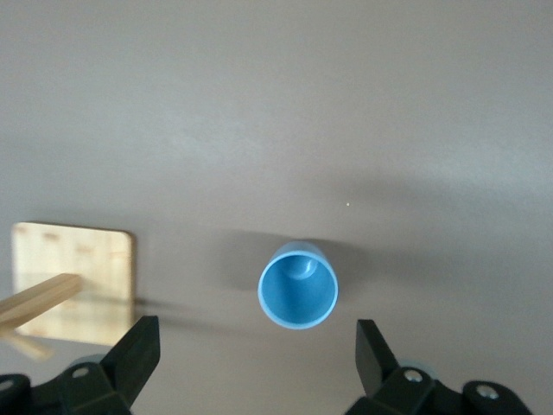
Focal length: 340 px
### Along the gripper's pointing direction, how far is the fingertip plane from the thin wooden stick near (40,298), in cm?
20.1 cm

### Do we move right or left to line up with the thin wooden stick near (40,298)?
Left

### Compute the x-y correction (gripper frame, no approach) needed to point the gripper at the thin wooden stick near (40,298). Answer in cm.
Left 25.7 cm; down 5.3 cm

